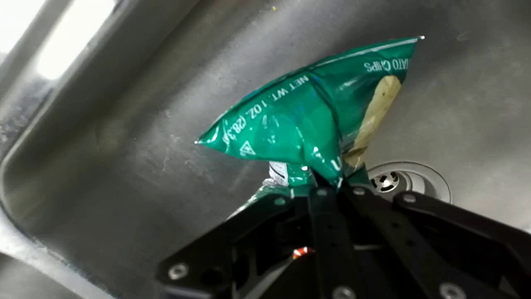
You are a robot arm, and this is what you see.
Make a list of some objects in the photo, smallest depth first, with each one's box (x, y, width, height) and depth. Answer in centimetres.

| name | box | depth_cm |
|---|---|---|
| stainless steel sink | [0, 0, 531, 298] | 28.7 |
| metal sink drain | [368, 162, 83, 41] | 33.8 |

